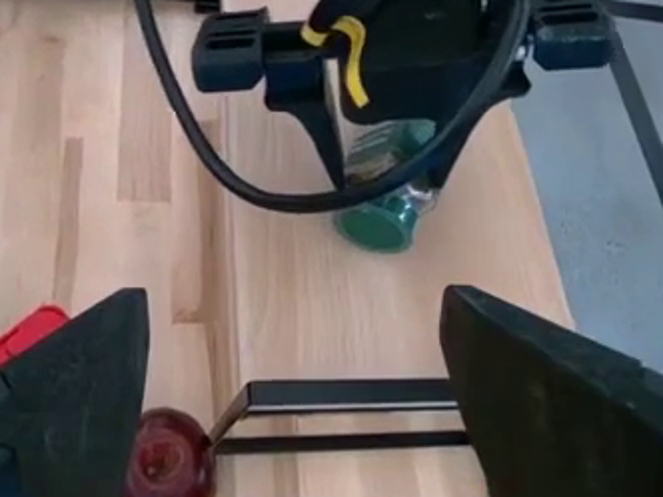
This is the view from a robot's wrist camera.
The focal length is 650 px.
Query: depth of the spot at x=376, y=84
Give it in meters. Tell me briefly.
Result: From where the picture was taken, the spot at x=376, y=84 is about 0.273 m away.
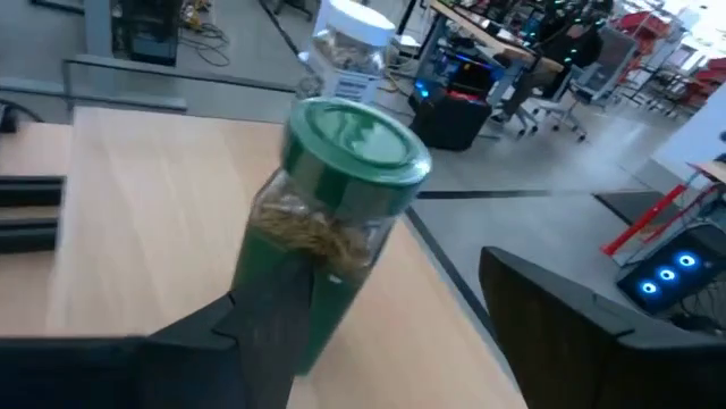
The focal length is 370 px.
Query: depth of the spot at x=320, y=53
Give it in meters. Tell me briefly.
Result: From where the picture was taken, the spot at x=320, y=53 is about 0.253 m away.
